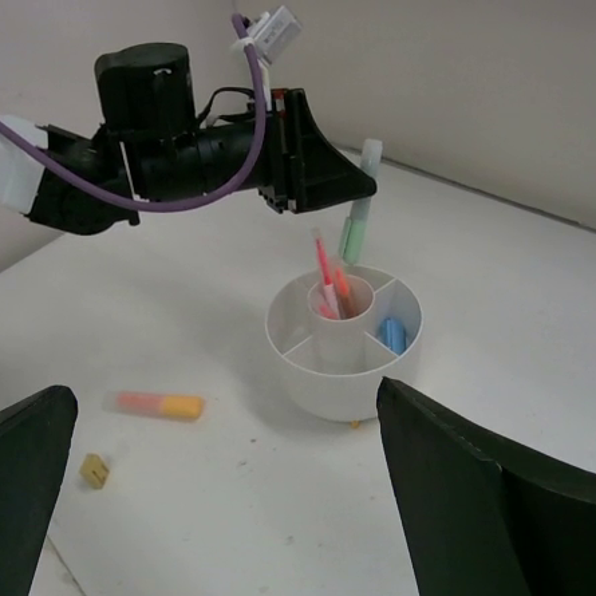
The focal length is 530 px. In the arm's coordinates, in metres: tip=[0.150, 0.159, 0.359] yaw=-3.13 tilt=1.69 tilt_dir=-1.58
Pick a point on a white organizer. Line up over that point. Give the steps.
White organizer: pixel (342, 382)
Where the gripper would land: below the image
Error right in the image ≈ 0.047 m
Error up in the image ≈ 0.209 m
Image right, in the arm's axes = (cos(yaw), sin(yaw)) = (cos(-3.13), sin(-3.13)) = (-1.000, -0.012)
Image up, in the arm's axes = (-sin(yaw), cos(yaw)) = (0.012, -1.000)
Move = error right × image right + error up × image up = 0.047 × (-1.000, -0.012) + 0.209 × (0.012, -1.000) = (-0.044, -0.210) m
Target = tip + move = (0.150, 0.159) + (-0.044, -0.210) = (0.106, -0.051) m
Distance to move = √((-0.044)² + (-0.210)²) = 0.215 m
Lined up before the move (within 0.02 m)? 0.215 ≥ 0.02, so no
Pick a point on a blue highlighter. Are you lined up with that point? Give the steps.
Blue highlighter: pixel (391, 334)
Where the gripper would land: below the image
Error right in the image ≈ 0.104 m
Error up in the image ≈ 0.276 m
Image right, in the arm's axes = (cos(yaw), sin(yaw)) = (cos(-3.13), sin(-3.13)) = (-1.000, -0.012)
Image up, in the arm's axes = (-sin(yaw), cos(yaw)) = (0.012, -1.000)
Move = error right × image right + error up × image up = 0.104 × (-1.000, -0.012) + 0.276 × (0.012, -1.000) = (-0.101, -0.277) m
Target = tip + move = (0.150, 0.159) + (-0.101, -0.277) = (0.049, -0.118) m
Distance to move = √((-0.101)² + (-0.277)²) = 0.295 m
Lined up (within 0.02 m)? 0.295 ≥ 0.02, so no
